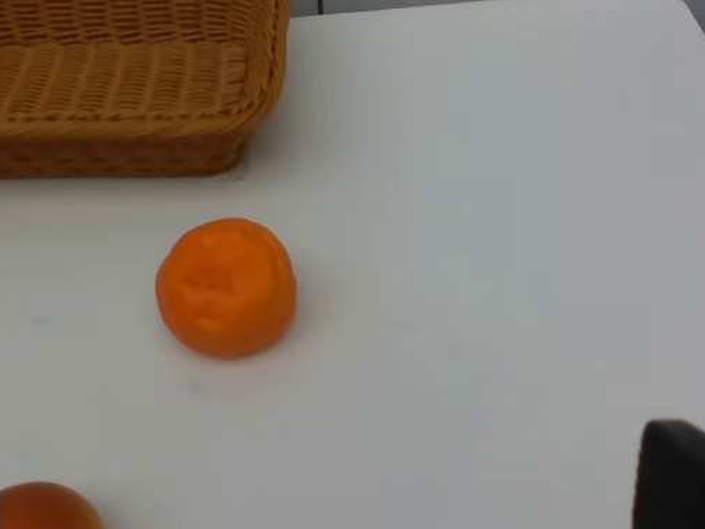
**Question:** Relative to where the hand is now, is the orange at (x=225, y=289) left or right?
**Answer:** Left.

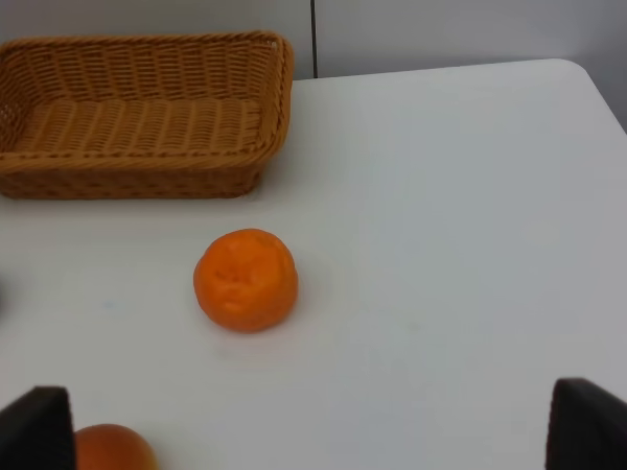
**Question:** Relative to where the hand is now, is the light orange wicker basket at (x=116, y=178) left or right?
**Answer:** Left.

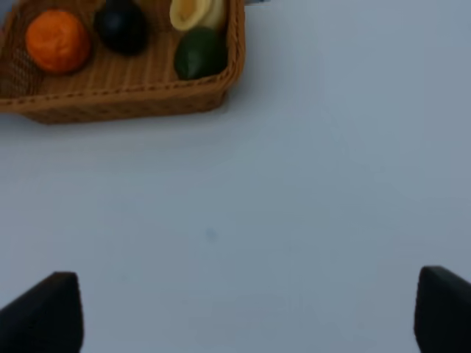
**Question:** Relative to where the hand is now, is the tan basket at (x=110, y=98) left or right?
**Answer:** Left.

